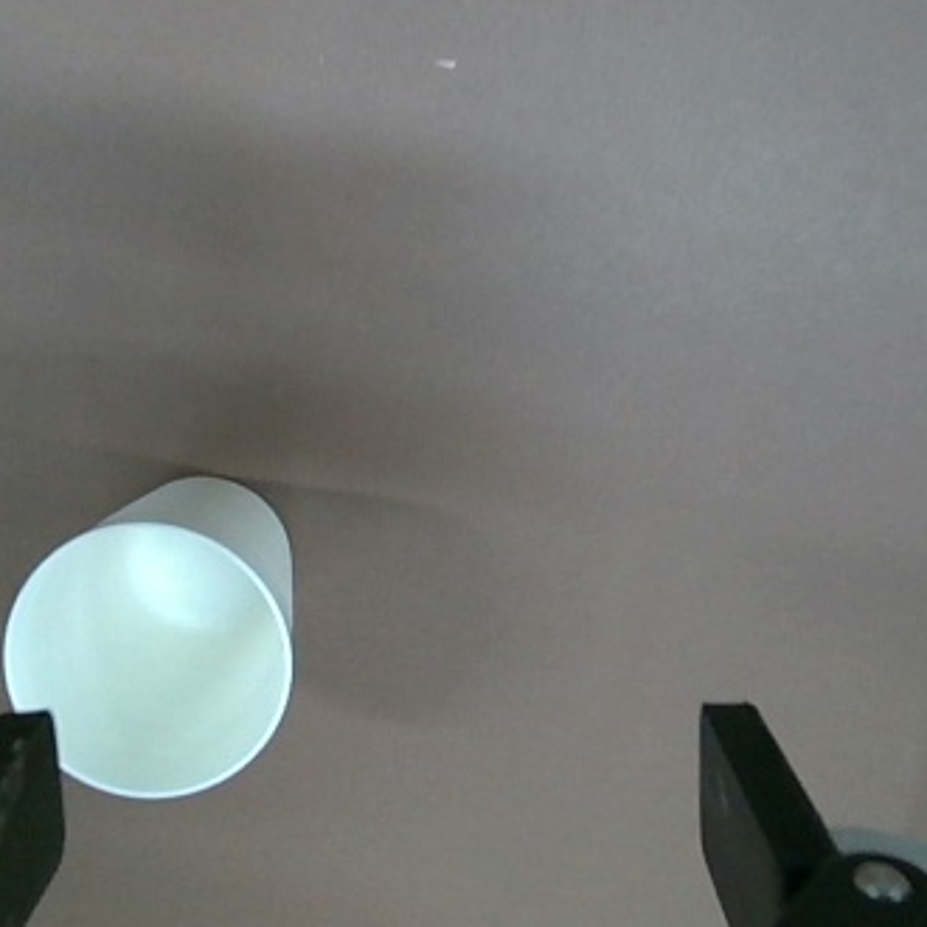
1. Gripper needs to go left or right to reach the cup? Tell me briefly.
Left, no doubt.
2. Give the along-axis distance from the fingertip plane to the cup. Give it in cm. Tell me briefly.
18.7cm.
